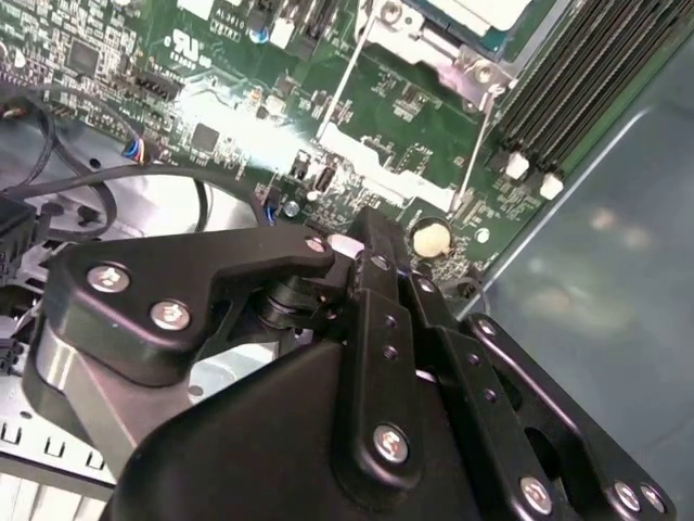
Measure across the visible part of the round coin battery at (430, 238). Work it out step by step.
Real size ≈ 2.2 cm
Endpoints: (430, 217), (430, 257)
Apparent size = 257 − 217 = 40 px
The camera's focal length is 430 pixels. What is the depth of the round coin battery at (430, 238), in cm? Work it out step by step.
Depth = focal length × real size ÷ apparent size = 430 × 2.2 ÷ 40 = 23.7 cm
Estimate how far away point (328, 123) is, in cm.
20.0
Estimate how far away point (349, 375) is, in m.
0.078
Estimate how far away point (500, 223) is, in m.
0.226
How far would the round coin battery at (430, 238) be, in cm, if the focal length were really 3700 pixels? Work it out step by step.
Depth = focal length × real size ÷ apparent size = 3700 × 2.2 ÷ 40 = 203.5 cm
